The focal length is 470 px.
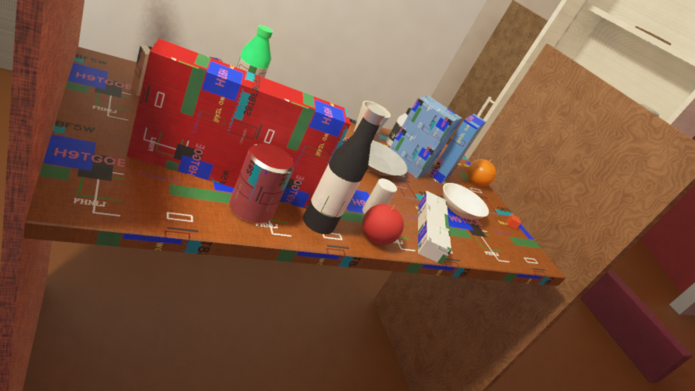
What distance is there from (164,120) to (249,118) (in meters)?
0.127

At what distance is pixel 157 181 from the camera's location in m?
0.729

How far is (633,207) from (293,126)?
30.67 inches

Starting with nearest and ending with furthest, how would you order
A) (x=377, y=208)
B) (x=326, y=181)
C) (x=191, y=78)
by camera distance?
(x=191, y=78) < (x=326, y=181) < (x=377, y=208)

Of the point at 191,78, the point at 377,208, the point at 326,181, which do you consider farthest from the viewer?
the point at 377,208

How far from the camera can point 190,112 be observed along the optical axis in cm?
71.2

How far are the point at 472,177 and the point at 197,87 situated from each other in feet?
2.577

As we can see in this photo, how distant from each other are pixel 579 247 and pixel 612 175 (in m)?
0.182

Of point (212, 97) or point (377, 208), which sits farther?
point (377, 208)

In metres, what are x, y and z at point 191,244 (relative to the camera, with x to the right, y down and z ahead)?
(-0.222, 0.070, 0.672)

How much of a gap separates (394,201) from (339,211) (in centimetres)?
24.9

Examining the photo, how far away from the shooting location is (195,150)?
2.465 feet

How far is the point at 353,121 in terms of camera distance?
124.0 cm

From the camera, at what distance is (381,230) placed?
809 millimetres

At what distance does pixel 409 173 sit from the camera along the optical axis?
114.5 cm

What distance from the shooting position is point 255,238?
72.3 centimetres

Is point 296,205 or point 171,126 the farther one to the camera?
point 296,205

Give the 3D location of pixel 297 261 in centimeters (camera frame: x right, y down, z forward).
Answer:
(-8.1, 10.7, 76.2)

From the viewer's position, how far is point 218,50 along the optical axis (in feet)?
4.276

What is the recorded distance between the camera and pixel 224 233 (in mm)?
703

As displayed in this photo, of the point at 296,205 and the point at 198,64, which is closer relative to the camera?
the point at 198,64

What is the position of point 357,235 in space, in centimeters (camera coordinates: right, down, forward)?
(1.9, 7.2, 84.6)

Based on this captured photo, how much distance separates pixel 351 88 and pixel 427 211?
27.05 inches
